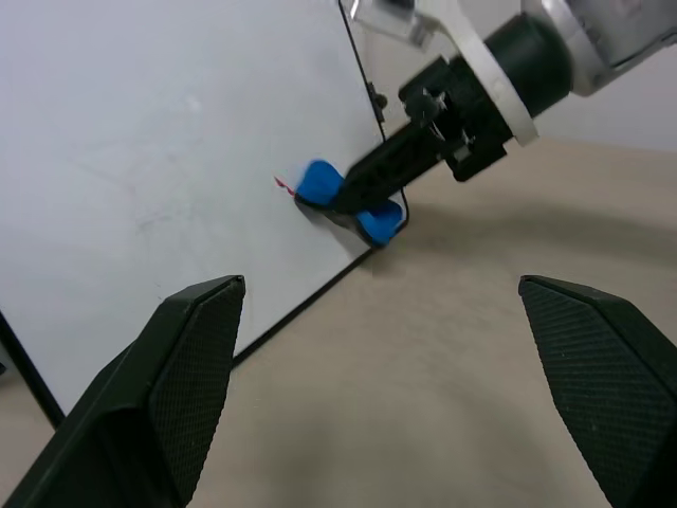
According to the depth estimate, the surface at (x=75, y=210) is sixteen centimetres from the camera.
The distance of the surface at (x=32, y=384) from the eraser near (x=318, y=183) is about seventeen centimetres.
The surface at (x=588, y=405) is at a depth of eight centimetres.
